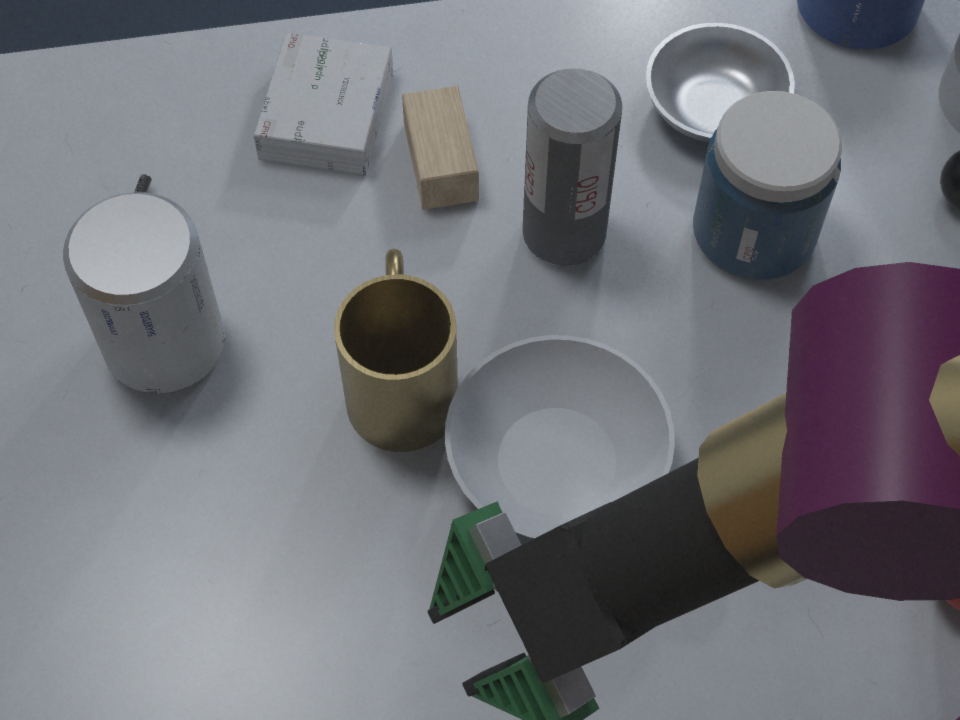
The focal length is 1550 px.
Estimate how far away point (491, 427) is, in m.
0.903
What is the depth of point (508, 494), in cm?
88.7
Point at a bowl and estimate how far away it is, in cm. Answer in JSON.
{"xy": [556, 430], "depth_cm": 90.9}
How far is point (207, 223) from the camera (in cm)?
98.5
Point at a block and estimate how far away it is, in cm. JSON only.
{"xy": [440, 147], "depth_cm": 97.3}
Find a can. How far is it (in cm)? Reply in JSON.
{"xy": [145, 291], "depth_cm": 83.1}
